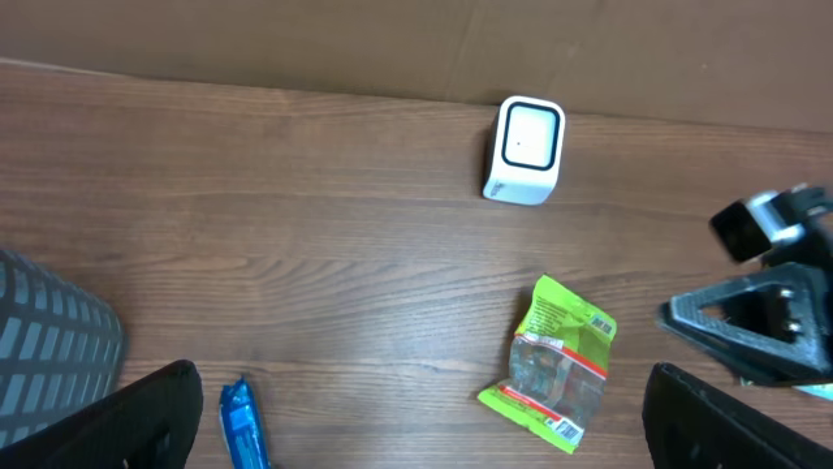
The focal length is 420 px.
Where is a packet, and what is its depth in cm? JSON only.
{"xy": [548, 397], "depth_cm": 51.5}
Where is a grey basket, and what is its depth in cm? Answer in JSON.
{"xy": [61, 332], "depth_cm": 33.2}
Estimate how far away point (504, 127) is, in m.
0.545
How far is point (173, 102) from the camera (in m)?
0.578
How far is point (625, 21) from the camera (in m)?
0.509
